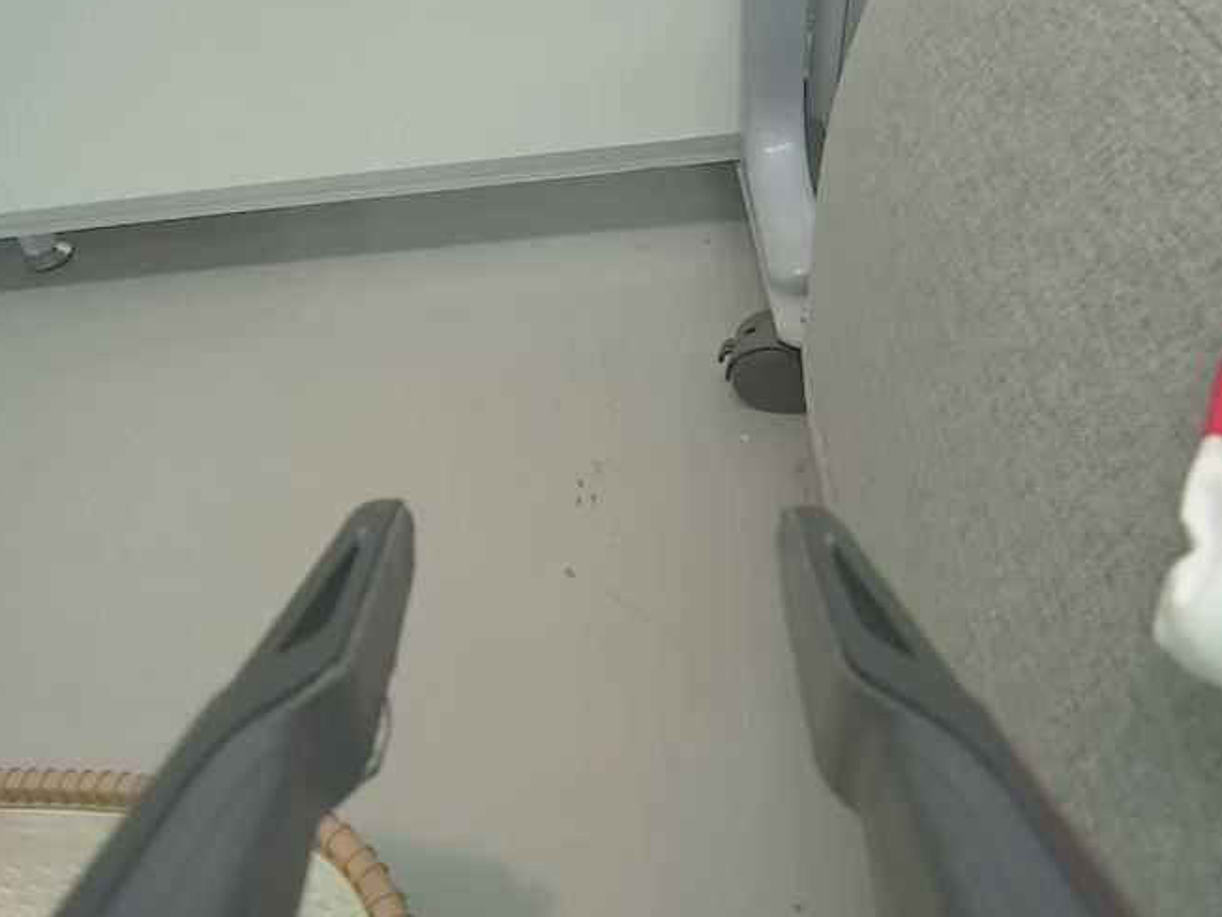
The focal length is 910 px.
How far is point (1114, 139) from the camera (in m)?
0.176
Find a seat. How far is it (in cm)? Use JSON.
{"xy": [1048, 254], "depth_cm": 18.4}
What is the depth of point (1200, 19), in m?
0.170
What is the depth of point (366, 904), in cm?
26.7
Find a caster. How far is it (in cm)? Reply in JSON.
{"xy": [765, 364], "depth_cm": 56.3}
